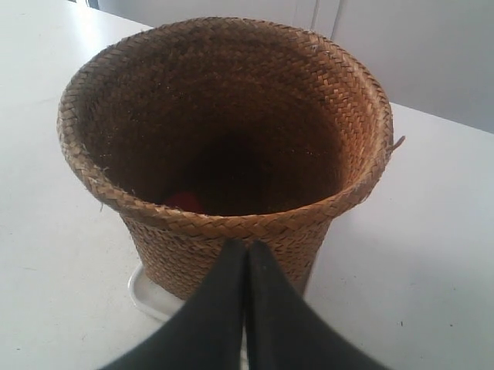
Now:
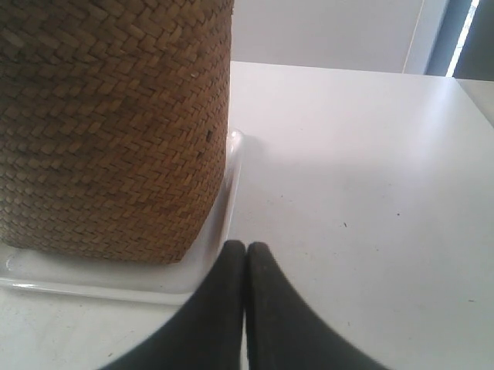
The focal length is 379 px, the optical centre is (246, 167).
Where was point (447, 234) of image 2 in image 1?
out of view
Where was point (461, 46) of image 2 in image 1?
out of view
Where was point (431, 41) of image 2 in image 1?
out of view
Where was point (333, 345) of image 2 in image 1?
on the gripper
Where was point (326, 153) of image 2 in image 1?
[406, 234]
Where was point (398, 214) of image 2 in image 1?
[451, 326]
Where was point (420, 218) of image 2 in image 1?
[468, 335]
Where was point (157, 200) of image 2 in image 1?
hidden
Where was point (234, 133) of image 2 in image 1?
hidden
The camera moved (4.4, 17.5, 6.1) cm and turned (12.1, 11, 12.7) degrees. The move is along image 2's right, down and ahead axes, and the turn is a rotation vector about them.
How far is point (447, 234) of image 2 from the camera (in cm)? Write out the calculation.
In image 1: out of view, so can't triangulate
Estimated depth ≈ 34.1 cm
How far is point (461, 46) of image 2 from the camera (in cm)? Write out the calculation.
In image 1: out of view, so can't triangulate
Estimated depth ≈ 65.4 cm
